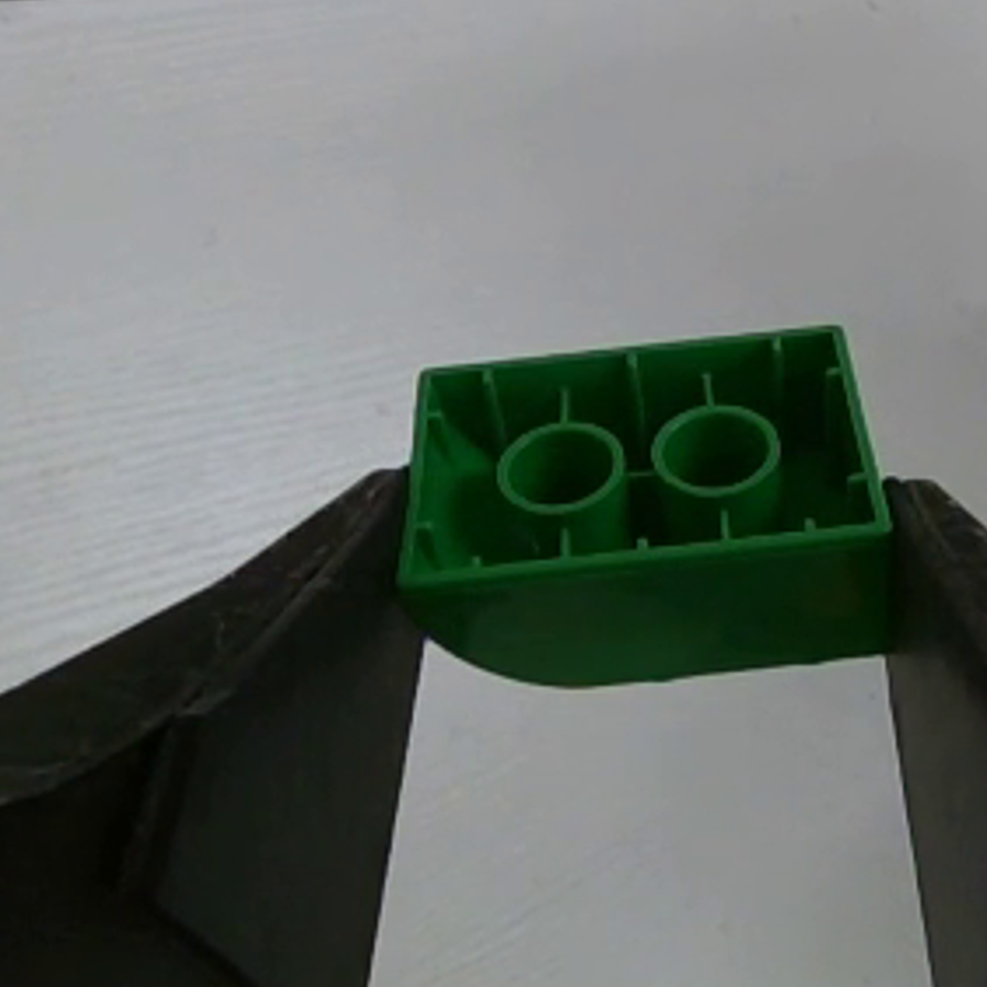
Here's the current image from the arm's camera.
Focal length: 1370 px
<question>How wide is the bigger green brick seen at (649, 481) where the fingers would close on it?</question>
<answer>Looks like 4.7 cm.</answer>
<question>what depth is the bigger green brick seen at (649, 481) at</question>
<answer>Its depth is about 14.5 cm.</answer>
